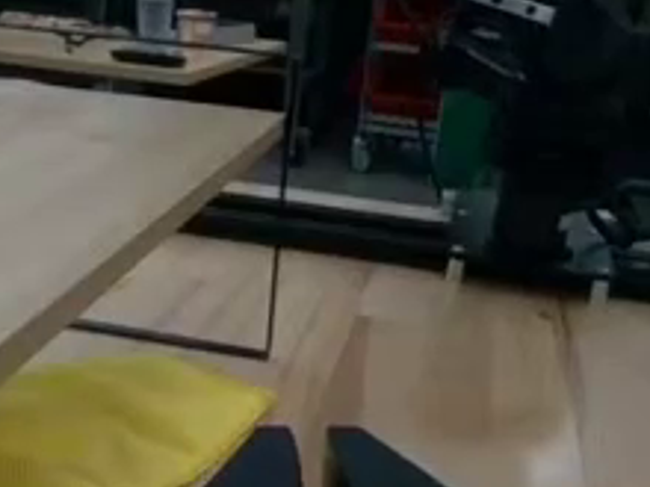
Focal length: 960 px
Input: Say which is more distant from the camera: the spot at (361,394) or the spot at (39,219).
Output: The spot at (361,394)
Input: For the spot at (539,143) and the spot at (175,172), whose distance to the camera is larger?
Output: The spot at (539,143)
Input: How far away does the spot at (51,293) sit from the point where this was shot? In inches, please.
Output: About 10.4 inches
